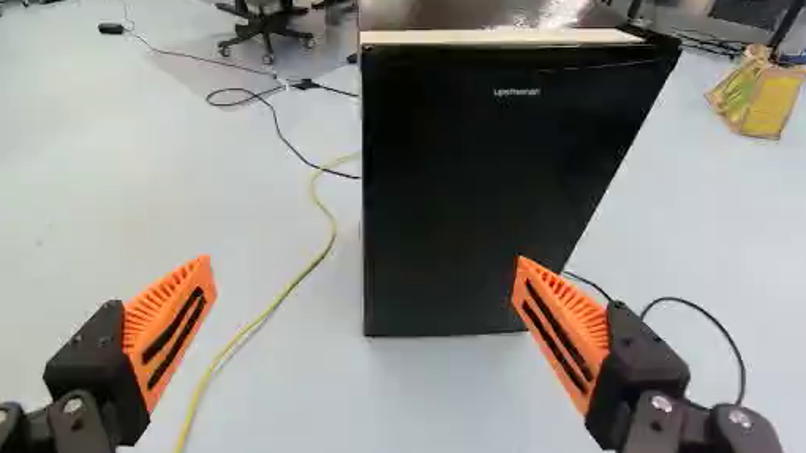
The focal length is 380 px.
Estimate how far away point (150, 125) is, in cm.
188.9
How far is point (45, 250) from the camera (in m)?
1.268
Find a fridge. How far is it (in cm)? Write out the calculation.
Position in the image: (500, 172)
Endpoints: (363, 159), (627, 154)
Size in the image = √((627 - 363)² + (159 - 154)²) = 264 px
Physical size ≈ 45.4 cm
Distance from the camera = focal length · physical size / size in the image = 380 · 45.4 / 264 = 65.3 cm
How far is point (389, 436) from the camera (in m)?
0.837
